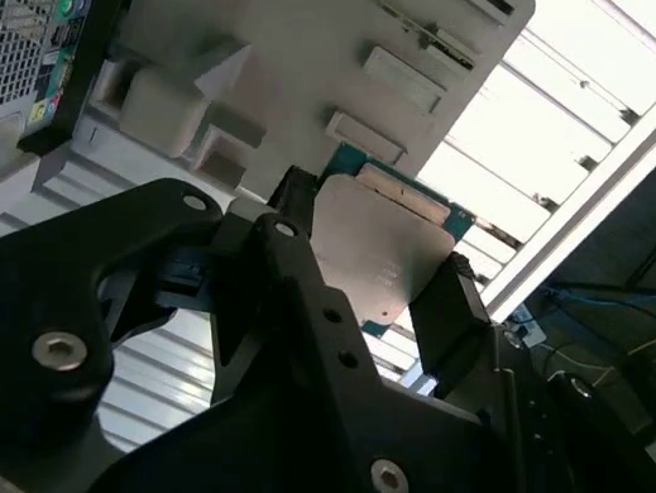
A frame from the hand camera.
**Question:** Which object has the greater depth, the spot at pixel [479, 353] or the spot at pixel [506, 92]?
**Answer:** The spot at pixel [506, 92].

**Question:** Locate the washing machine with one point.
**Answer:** Not in the image.

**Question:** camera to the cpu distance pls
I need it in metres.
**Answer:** 0.149m.

